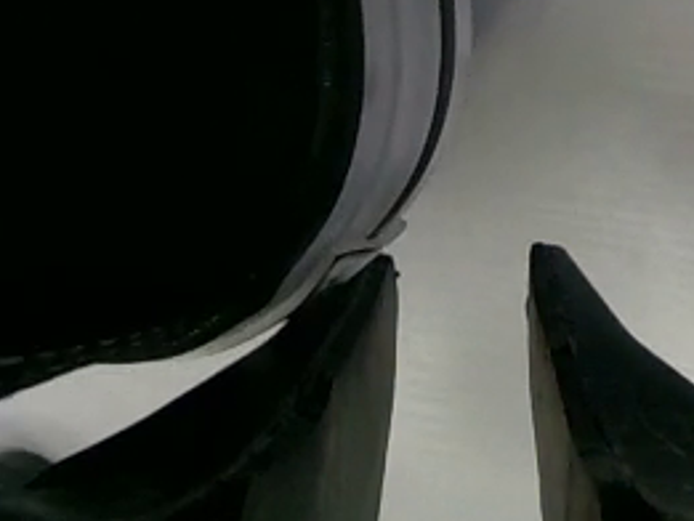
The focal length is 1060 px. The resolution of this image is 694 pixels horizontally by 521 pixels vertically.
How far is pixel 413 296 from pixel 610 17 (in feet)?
0.31

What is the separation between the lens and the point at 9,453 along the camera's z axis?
1.261 ft

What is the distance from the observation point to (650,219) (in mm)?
256

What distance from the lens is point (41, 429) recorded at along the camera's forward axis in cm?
37.7

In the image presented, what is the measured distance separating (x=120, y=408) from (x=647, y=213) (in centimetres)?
18.7

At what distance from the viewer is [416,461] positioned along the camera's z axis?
0.996 ft

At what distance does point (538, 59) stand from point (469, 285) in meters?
0.06

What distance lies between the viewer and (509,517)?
0.956 feet

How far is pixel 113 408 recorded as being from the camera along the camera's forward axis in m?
0.36

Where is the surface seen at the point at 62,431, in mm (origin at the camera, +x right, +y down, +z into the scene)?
(-93, 56, 372)

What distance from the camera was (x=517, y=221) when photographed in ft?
0.90

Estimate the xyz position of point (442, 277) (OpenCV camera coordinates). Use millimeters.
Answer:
(27, 4, 289)

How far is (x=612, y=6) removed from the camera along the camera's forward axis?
251 millimetres

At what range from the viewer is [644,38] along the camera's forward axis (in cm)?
24.8

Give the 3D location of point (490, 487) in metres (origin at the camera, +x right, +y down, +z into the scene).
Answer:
(0.040, 0.062, 0.293)

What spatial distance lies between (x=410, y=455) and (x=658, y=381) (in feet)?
0.71
